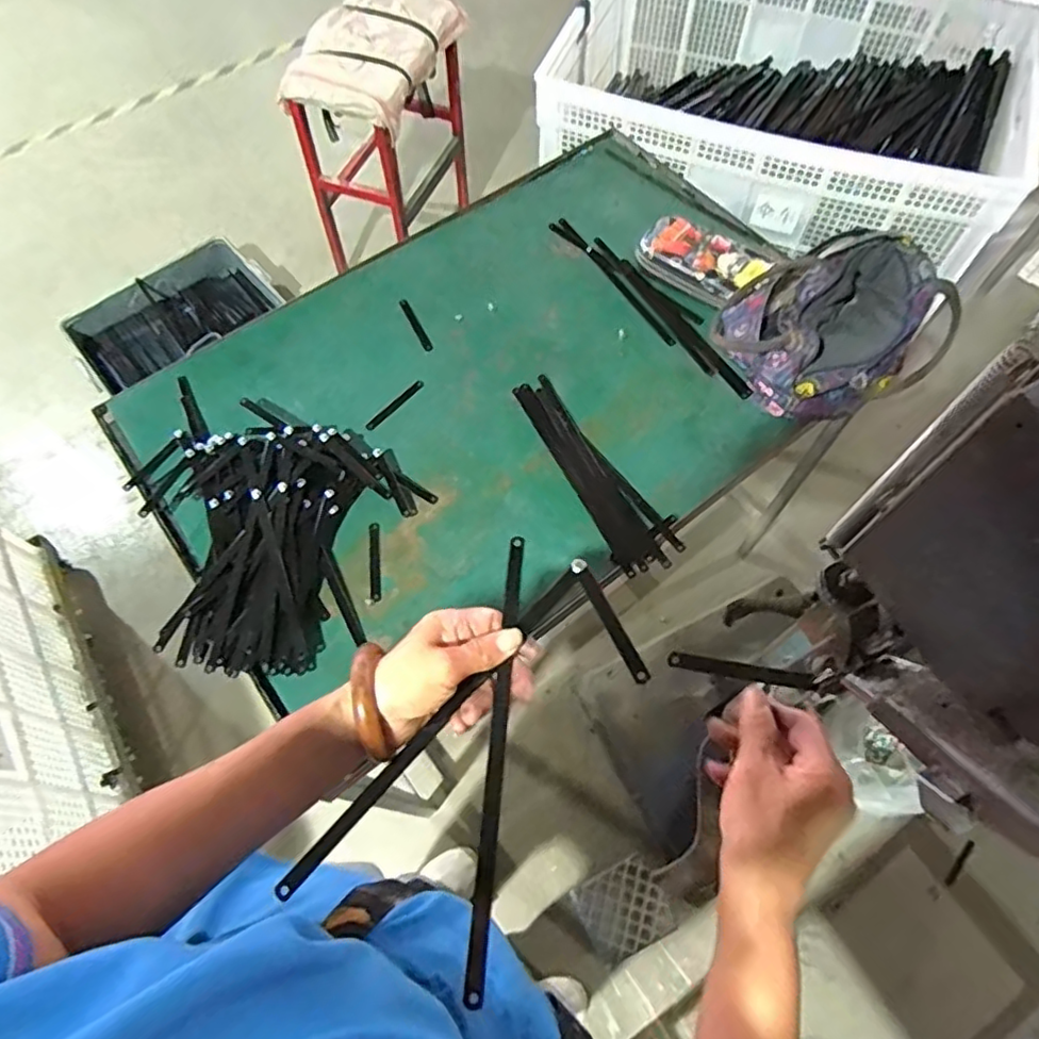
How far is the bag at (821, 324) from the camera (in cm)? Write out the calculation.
Edge pixels: (748, 388), (953, 284)
True span ≈ 29.3 cm
Span in the image = √((953 - 748)² + (388 - 284)²) = 230 px
Focal length ≈ 660 px
Distance = focal length · true span / span in the image = 660 · 29.3 / 230 = 84.1 cm
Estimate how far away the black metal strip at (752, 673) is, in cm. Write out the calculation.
Edge pixels: (667, 659), (817, 685)
True span ≈ 10.9 cm
Span in the image = √((817 - 667)² + (685 - 659)²) = 152 px
Distance = focal length · true span / span in the image = 660 · 10.9 / 152 = 47.3 cm
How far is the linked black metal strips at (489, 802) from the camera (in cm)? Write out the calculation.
Edge pixels: (522, 539), (468, 1007)
True span ≈ 31.9 cm
Span in the image = √((522 - 468)² + (1007 - 539)²) = 471 px
Distance = focal length · true span / span in the image = 660 · 31.9 / 471 = 44.7 cm
